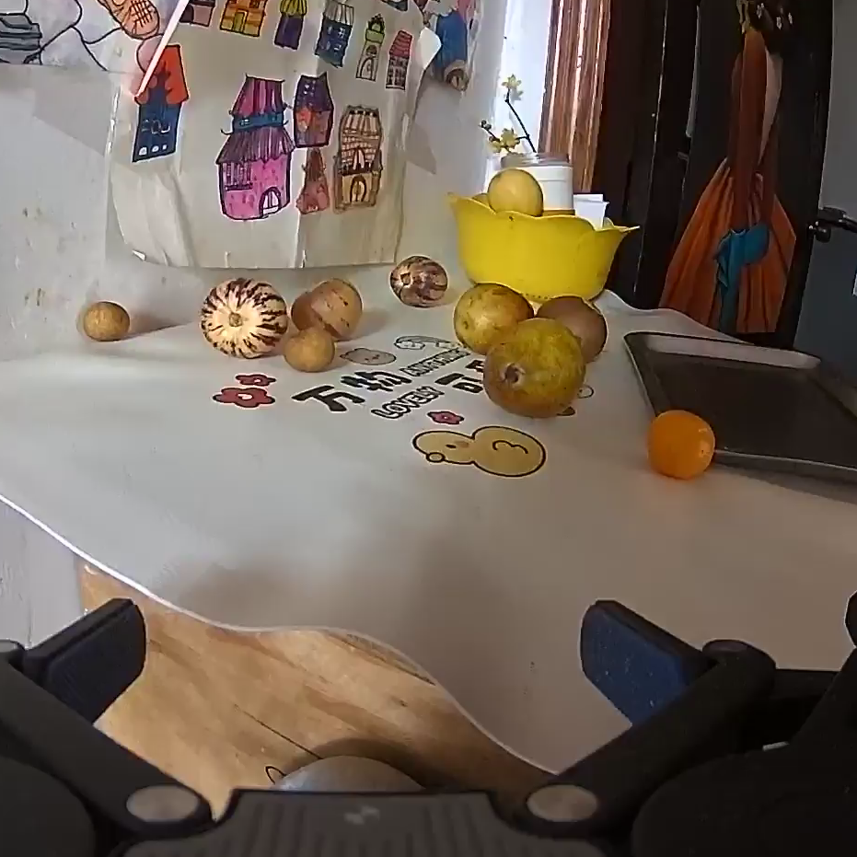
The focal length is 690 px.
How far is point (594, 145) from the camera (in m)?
0.76
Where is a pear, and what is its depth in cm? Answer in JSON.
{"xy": [533, 367], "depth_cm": 34.4}
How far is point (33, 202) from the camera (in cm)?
34.6
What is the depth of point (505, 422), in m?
0.36
